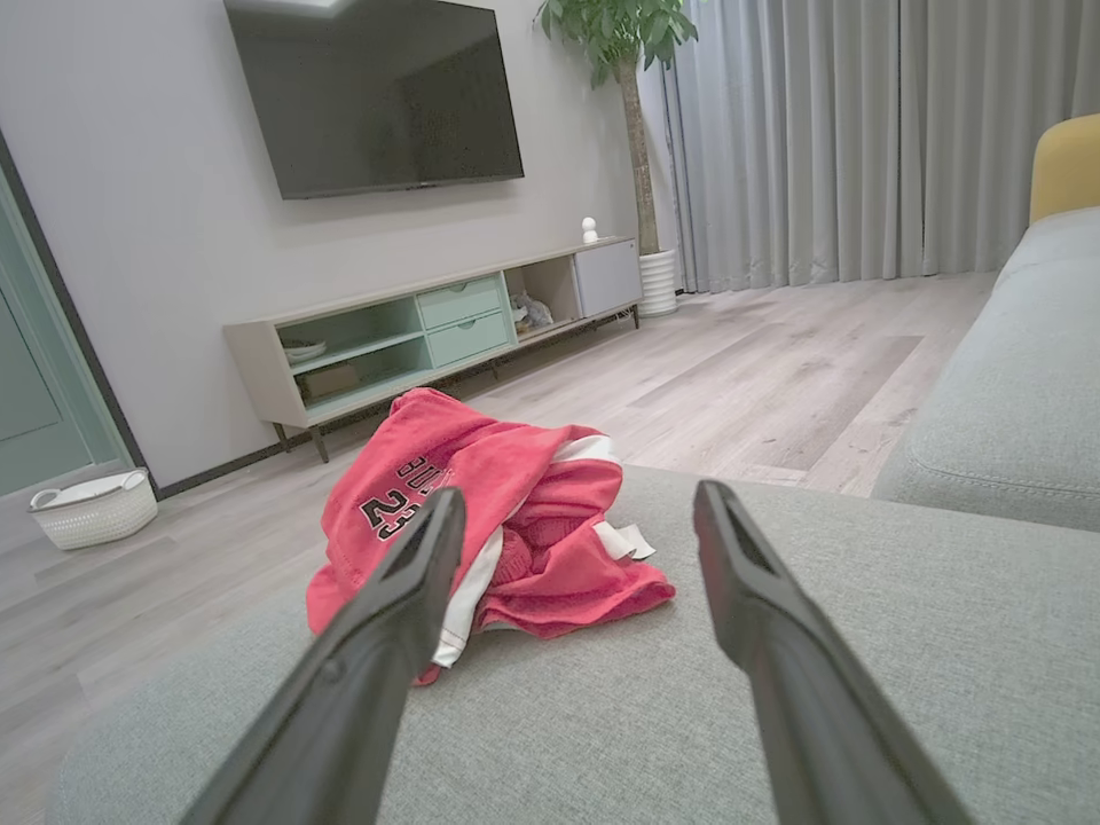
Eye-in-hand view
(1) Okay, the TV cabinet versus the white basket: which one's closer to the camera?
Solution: white basket
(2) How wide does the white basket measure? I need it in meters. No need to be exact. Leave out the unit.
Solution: 0.2
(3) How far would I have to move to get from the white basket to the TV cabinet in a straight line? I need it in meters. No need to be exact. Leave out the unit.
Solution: 1.2
